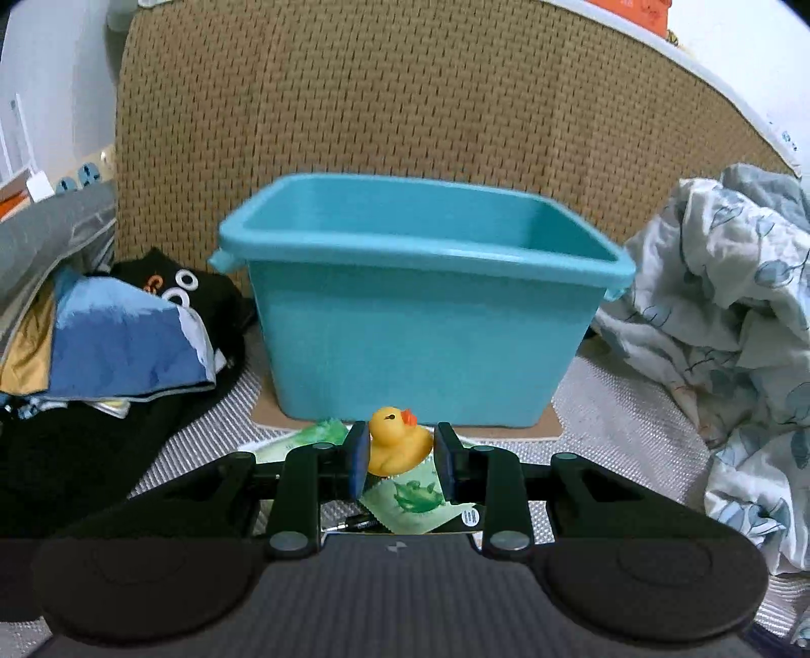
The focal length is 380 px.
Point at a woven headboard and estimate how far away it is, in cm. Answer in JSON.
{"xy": [405, 91], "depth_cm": 34.0}
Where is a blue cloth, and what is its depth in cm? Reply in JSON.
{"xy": [122, 350], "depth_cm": 24.3}
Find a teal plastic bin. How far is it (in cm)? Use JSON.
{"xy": [420, 314], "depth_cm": 22.0}
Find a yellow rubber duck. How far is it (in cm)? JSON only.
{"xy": [394, 438], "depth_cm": 15.4}
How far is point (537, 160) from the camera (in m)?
0.377
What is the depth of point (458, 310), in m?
0.219
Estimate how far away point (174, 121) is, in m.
0.326
